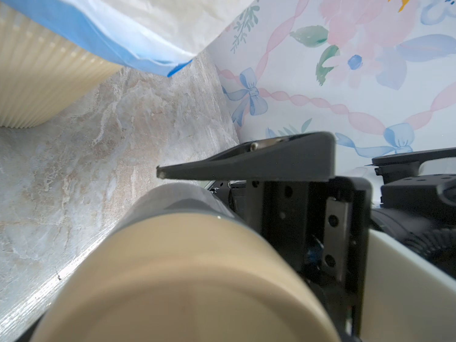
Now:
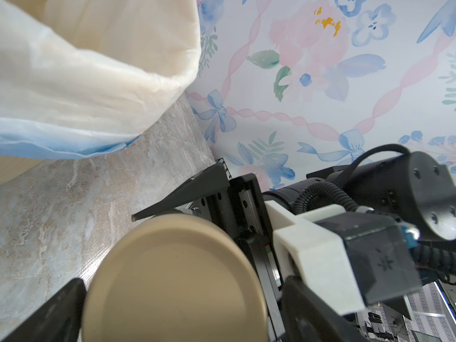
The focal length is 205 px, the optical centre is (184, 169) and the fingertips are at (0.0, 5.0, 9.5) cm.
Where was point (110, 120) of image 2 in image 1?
[169, 16]
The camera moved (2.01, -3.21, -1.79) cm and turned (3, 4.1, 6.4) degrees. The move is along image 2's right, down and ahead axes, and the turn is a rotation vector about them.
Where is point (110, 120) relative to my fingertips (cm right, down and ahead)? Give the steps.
Same point in image 1: (169, 16)
Lens distortion: small
Without the rotation = (169, 16) rotated by (-3, -4.1, -6.4) degrees = (139, 34)
Parallax in y = 34 - 120 = -86 px
Pixels from centre = 34 - 169 = -135 px
Depth = (focal length * move down - pixels from centre * move ahead) / parallax = (205 * (-3.21) - (-135) * (-1.79)) / (-86) = (-658.05 - 241.65) / (-86) = -899.7 / (-86) = 10.5 cm
Right of the camera = (x - centre x) * depth / focal length = (110 - 184) * 10.5 / 205 = -3.8 cm
Down from the camera = (y - centre y) * depth / focal length = (120 - 169) * 10.5 / 205 = -2.5 cm
From the fingertips = (right, down, depth) - fingertips = (-3.8, -2.5, 10.5) - (0.0, 5.0, 9.5) = (-3.8, -7.5, 1.0) cm
Between the fingers? no
